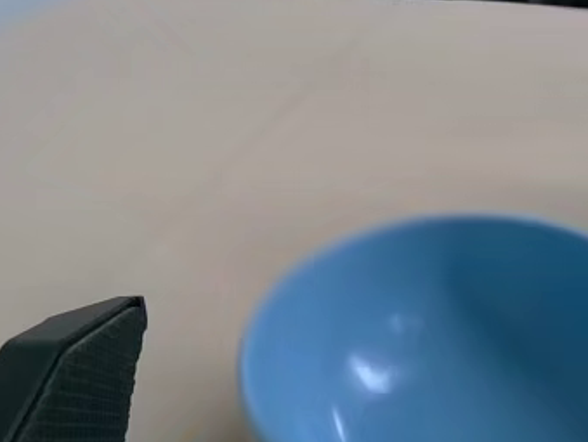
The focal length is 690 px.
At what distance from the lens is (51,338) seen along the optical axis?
78 mm

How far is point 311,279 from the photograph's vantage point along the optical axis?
243mm

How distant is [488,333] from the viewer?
0.253m

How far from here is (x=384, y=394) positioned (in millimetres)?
247

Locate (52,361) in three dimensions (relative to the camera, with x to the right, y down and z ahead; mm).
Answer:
(-26, 15, 74)

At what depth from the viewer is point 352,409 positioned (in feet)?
0.789

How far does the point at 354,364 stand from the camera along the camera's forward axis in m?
0.248

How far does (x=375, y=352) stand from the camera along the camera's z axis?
252 mm

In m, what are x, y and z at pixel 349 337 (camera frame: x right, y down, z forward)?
(0.021, 0.043, 0.250)

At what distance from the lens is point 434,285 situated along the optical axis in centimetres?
25.9

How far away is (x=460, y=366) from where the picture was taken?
25.1 centimetres

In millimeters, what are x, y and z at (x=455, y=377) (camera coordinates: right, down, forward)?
(60, 58, 250)
